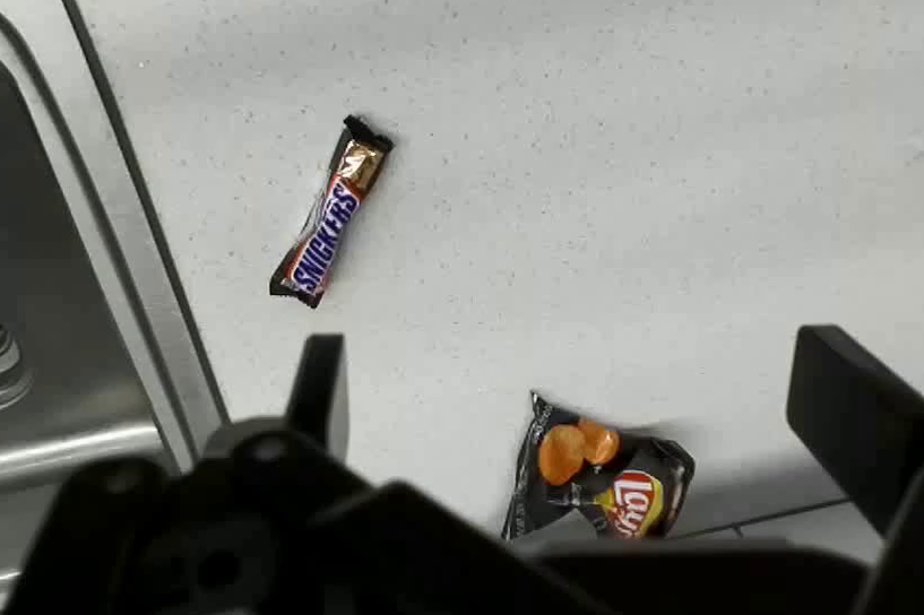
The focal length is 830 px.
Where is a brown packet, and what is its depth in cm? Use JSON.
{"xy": [619, 482], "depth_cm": 64.1}
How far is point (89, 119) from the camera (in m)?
0.48
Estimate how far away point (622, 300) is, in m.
0.60
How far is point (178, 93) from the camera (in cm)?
48.5
